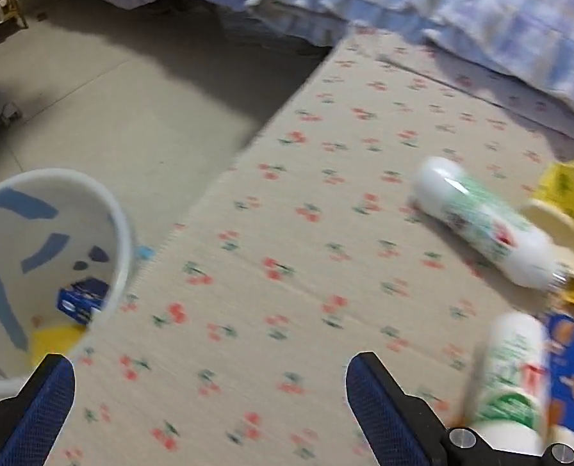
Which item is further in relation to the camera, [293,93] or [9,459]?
[293,93]

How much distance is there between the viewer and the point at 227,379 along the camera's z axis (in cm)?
19.1

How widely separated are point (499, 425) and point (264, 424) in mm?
112

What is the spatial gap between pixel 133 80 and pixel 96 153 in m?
0.260

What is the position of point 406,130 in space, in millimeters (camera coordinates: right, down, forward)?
(97, -80, 298)

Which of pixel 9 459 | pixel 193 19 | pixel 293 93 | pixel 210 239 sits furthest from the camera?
pixel 193 19

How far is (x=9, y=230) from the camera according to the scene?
0.970 ft

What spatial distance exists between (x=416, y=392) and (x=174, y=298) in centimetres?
14.4

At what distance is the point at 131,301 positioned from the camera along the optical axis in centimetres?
21.4

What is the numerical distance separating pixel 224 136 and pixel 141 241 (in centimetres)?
27.0

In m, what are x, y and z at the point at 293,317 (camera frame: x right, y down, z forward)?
(0.004, 0.046, 0.212)

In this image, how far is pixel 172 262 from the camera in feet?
0.750

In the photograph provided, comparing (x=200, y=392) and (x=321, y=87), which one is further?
(x=321, y=87)

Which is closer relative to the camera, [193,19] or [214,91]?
[214,91]

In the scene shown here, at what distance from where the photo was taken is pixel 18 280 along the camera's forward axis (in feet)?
1.083

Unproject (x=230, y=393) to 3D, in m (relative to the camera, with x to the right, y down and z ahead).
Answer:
(-0.026, 0.081, 0.187)

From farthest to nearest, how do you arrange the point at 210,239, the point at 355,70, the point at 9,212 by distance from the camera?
the point at 355,70 > the point at 9,212 > the point at 210,239

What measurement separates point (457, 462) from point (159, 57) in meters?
1.052

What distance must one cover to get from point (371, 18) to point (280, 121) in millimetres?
202

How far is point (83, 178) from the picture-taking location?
272 millimetres

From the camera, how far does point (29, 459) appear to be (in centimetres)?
6.4

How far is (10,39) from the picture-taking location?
1121 mm

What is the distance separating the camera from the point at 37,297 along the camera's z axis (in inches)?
13.98
